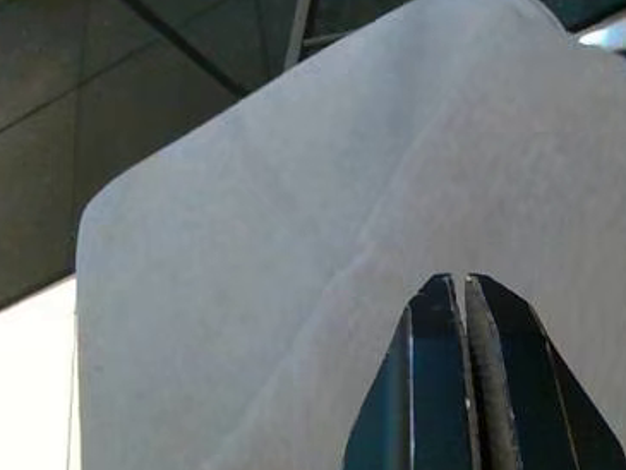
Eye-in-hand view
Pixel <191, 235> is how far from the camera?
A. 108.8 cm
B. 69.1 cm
B. 69.1 cm
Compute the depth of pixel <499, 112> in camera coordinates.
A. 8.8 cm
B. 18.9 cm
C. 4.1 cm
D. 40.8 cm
D. 40.8 cm
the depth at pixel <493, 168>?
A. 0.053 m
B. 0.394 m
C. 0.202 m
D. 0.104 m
B. 0.394 m
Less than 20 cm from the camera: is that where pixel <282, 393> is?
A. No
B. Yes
A. No
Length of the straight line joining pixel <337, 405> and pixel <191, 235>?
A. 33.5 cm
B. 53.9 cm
A. 33.5 cm
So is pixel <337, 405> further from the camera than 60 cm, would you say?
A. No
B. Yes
A. No
